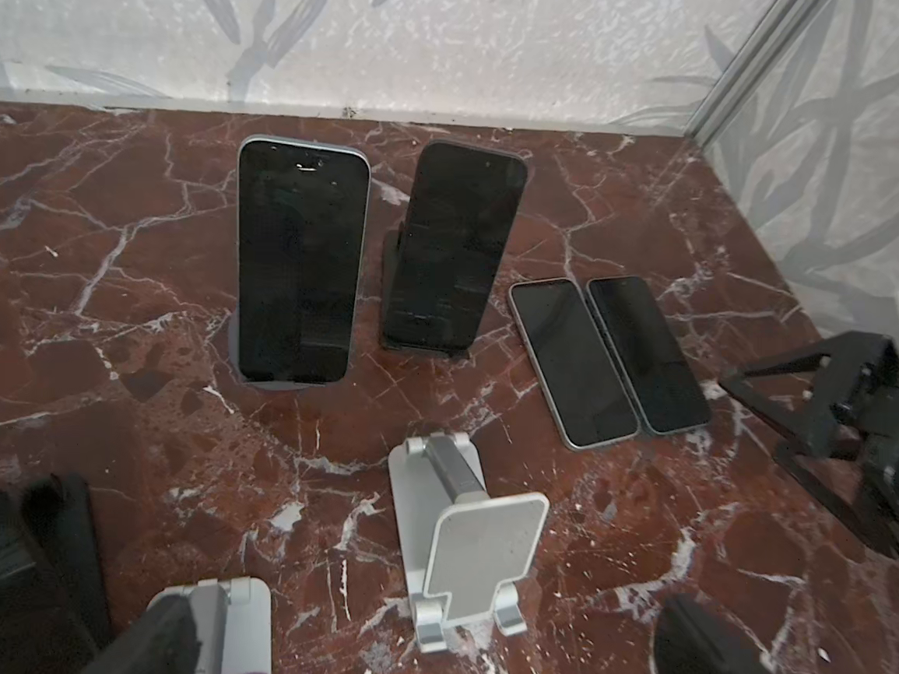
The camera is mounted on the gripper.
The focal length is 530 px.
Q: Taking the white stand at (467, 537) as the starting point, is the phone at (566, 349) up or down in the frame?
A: up
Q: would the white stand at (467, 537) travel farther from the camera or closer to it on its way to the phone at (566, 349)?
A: farther
